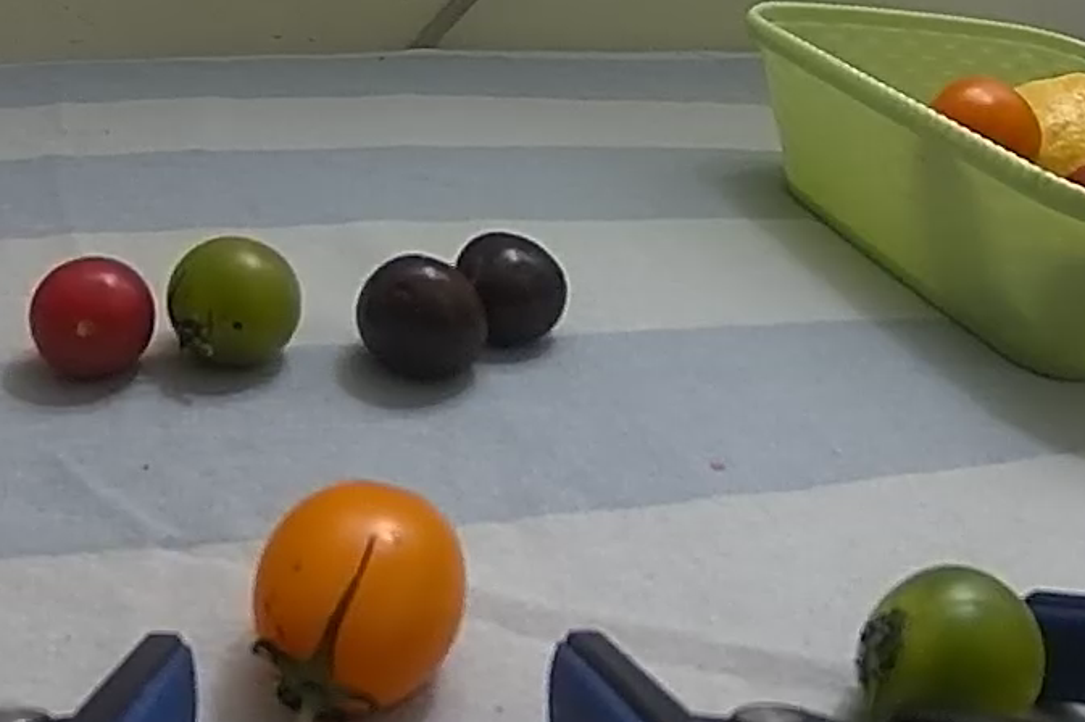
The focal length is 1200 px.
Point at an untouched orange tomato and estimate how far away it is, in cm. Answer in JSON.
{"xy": [365, 572], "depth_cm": 16.0}
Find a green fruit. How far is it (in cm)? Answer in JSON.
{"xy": [231, 297], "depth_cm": 23.8}
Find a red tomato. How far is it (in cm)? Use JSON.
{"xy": [87, 311], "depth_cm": 23.0}
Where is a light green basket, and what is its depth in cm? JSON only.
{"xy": [1082, 282], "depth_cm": 24.9}
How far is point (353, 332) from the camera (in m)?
0.265
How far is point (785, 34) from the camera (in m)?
0.336
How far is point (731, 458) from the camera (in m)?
0.234
